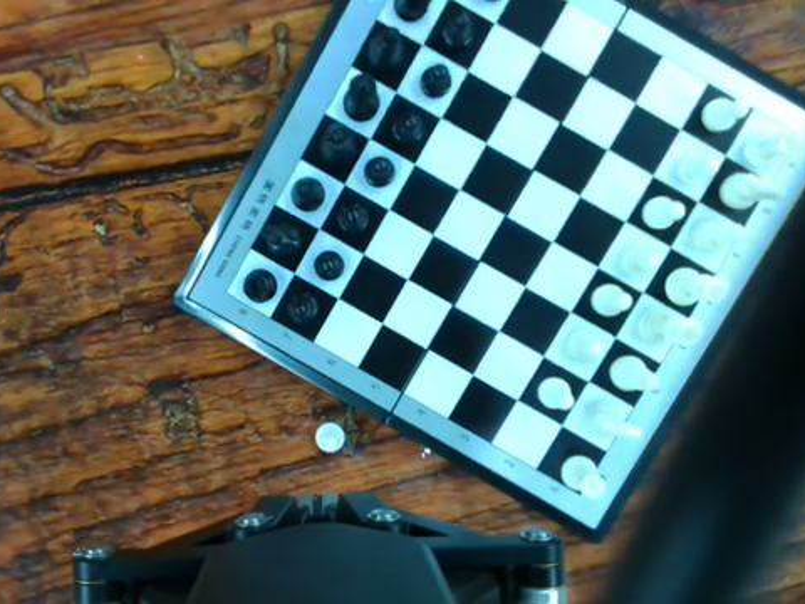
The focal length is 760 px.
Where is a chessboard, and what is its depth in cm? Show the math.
Location: (527, 175)
Edges: (292, 88), (720, 330)
Apparent span = sqrt((720 - 292)^2 + (330 - 88)^2) = 492 px
Actual span: about 21.4 cm
Distance from the camera = focal length * actual span / apparent span = 760 * 21.4 / 492 = 33.1 cm
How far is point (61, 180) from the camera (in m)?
0.350
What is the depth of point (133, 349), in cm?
35.6
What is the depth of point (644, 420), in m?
0.336
